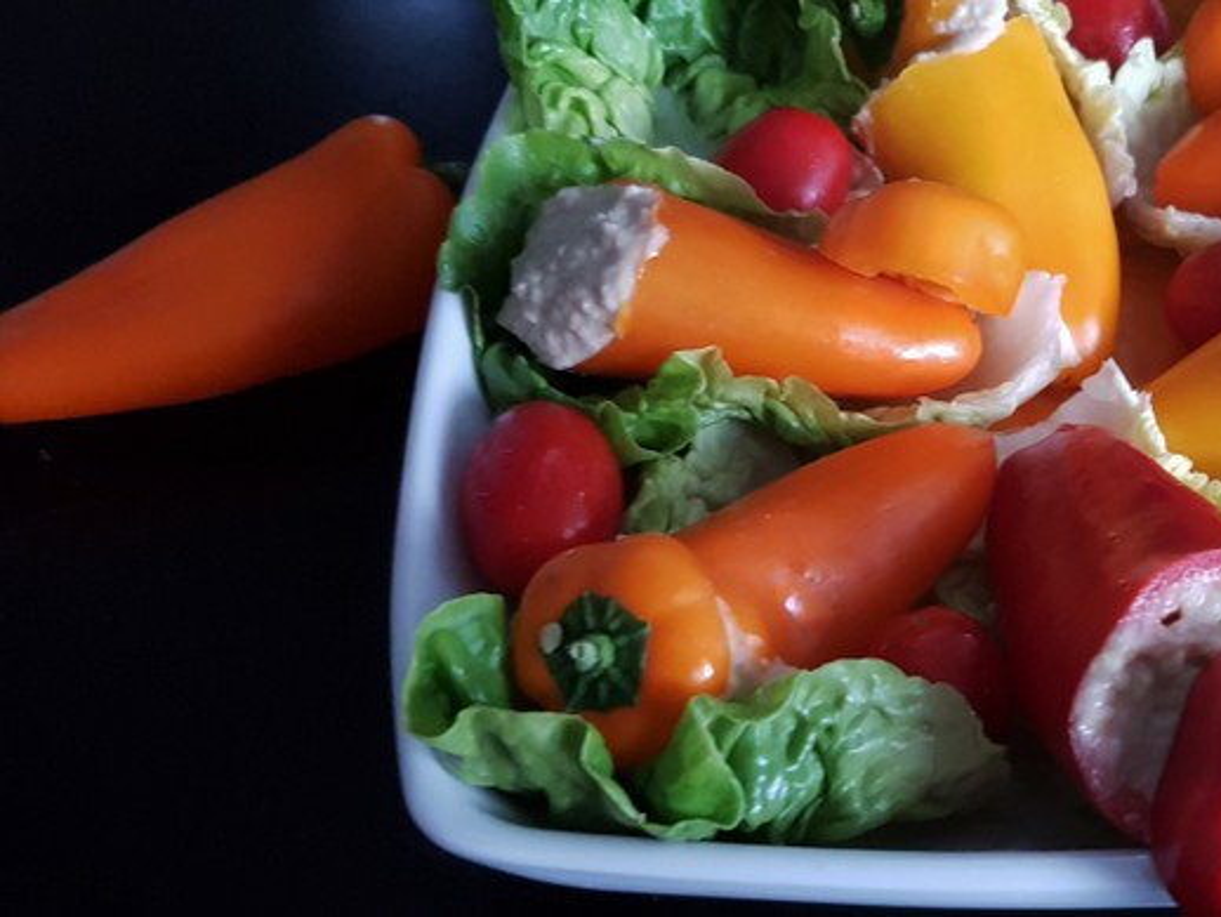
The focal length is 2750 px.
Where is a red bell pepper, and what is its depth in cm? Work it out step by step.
Pixel: (1120, 607)
Opposite edges: (1097, 427), (1144, 838)
Size in pixels = sqrt((1144 - 1097)**2 + (838 - 427)**2) = 414 px
Real size ~ 5.7 cm
Distance = focal length * real size / size in pixels = 2750 * 5.7 / 414 = 37.9 cm
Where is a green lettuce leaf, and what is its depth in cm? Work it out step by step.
Pixel: (715, 750)
Opposite edges: (404, 713), (1002, 779)
Size in pixels = sqrt((1002 - 404)**2 + (779 - 713)**2) = 602 px
Real size ~ 8.2 cm
Distance = focal length * real size / size in pixels = 2750 * 8.2 / 602 = 37.5 cm
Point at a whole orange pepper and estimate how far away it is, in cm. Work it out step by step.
Pixel: (748, 585)
Opposite edges: (522, 689), (993, 472)
Size in pixels = sqrt((993 - 522)**2 + (689 - 472)**2) = 519 px
Real size ~ 7.4 cm
Distance = focal length * real size / size in pixels = 2750 * 7.4 / 519 = 39.2 cm
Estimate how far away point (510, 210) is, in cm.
44.5
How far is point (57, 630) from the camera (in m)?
0.457
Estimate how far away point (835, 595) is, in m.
0.401
